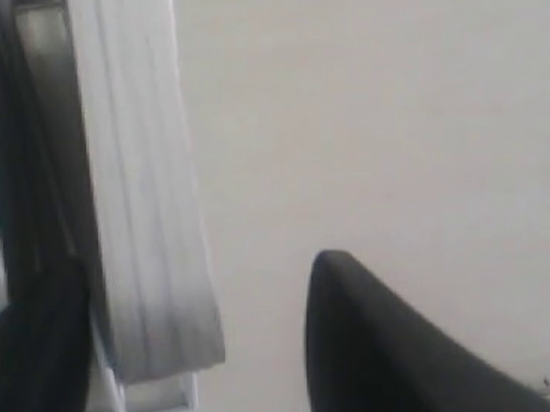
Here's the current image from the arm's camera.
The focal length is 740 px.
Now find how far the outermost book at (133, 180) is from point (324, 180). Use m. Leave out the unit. 0.227
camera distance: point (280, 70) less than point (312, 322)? Nope.
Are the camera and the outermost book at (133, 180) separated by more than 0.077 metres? Yep.
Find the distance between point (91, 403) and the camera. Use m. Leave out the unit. 0.305
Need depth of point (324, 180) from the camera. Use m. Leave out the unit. 0.332
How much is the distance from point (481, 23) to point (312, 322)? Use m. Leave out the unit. 0.273
